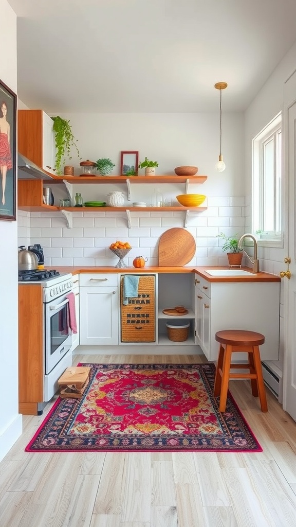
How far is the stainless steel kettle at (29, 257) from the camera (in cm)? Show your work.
Endpoints: (23, 245), (23, 271)
Real span ≈ 20.0 cm
Span in the image = 271 - 245 = 26 px
Focal length ≈ 350 px
Distance from the camera = focal length · real span / span in the image = 350 · 20.0 / 26 = 269.2 cm
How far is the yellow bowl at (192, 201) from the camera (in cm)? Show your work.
Endpoints: (176, 199), (205, 199)
Real span ≈ 31.5 cm
Span in the image = 205 - 176 = 29 px
Distance from the camera = focal length · real span / span in the image = 350 · 31.5 / 29 = 380.2 cm
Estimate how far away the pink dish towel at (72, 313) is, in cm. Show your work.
Endpoints: (70, 292), (74, 334)
Real span ≈ 34.8 cm
Span in the image = √((74 - 70)² + (334 - 292)²) = 42 px
Distance from the camera = focal length · real span / span in the image = 350 · 34.8 / 42 = 290.0 cm
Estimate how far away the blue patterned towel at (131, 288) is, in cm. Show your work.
Endpoints: (128, 275), (127, 304)
Real span ≈ 28.5 cm
Span in the image = √((128 - 127)² + (304 - 275)²) = 29 px
Distance from the camera = focal length · real span / span in the image = 350 · 28.5 / 29 = 344.0 cm
